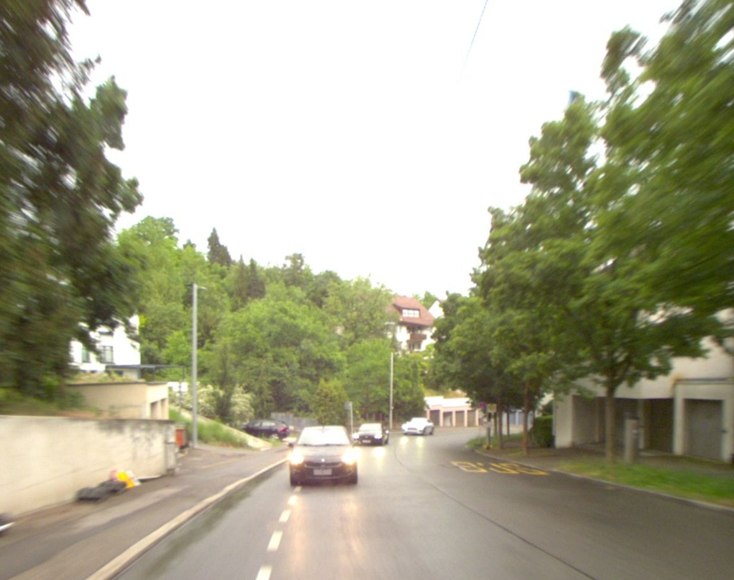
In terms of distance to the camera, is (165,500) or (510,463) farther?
(510,463)

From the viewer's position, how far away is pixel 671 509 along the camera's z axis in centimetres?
1164

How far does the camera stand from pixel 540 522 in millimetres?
9047

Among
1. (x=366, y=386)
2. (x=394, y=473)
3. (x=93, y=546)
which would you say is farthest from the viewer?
(x=366, y=386)

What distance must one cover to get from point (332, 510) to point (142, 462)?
229 inches

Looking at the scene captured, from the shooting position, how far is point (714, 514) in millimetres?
10718

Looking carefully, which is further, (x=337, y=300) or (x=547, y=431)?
(x=337, y=300)

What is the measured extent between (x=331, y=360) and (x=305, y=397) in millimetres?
7571

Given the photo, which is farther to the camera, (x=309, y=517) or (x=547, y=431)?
(x=547, y=431)

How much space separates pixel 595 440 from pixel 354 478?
19884mm

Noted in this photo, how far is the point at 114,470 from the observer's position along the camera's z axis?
37.1 ft

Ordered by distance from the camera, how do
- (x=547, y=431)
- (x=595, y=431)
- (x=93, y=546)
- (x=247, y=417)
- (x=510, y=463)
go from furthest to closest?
(x=247, y=417) > (x=547, y=431) > (x=595, y=431) > (x=510, y=463) > (x=93, y=546)

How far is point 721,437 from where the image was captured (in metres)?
20.8

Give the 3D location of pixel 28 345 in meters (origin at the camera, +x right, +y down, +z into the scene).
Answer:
(-5.51, 0.83, 8.84)

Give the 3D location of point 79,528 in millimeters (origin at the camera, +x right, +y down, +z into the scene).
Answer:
(-4229, 3405, 7552)

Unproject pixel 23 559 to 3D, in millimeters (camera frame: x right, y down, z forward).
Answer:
(-3950, 3005, 5749)

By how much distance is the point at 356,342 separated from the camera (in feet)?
211

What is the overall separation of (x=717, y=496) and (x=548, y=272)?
6.36 metres

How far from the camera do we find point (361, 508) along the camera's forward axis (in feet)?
33.9

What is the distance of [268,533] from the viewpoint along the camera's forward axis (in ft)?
25.8

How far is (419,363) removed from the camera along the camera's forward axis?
71.4 metres

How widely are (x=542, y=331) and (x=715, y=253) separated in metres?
8.62

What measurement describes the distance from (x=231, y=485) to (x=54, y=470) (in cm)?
551
